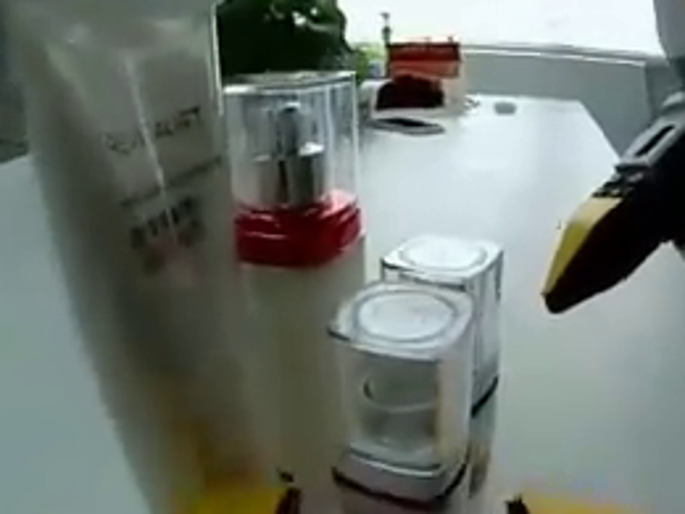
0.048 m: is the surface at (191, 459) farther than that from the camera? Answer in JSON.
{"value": true}
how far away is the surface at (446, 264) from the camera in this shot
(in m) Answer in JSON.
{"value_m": 0.140}
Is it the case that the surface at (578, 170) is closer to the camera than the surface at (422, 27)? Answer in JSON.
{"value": true}
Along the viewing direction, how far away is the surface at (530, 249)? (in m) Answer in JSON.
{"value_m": 0.470}
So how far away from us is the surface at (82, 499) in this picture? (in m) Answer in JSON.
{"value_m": 0.216}
